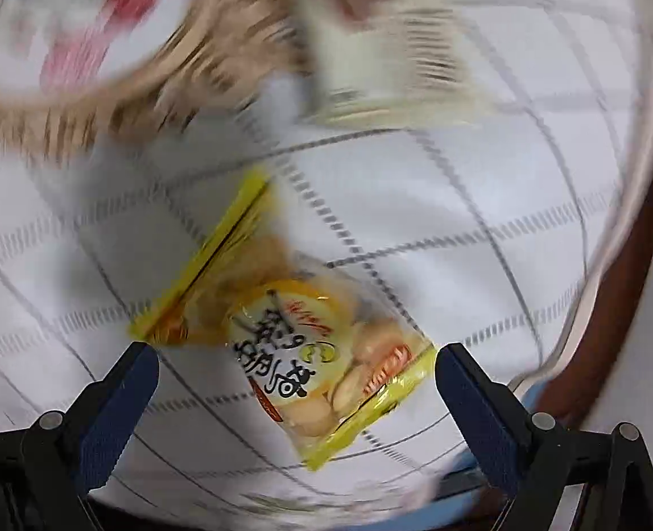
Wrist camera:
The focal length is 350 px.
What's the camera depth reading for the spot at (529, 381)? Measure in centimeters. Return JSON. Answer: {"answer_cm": 19.5}
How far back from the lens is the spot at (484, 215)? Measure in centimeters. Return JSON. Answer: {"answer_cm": 16.9}
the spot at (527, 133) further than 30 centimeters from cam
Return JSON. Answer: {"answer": false}
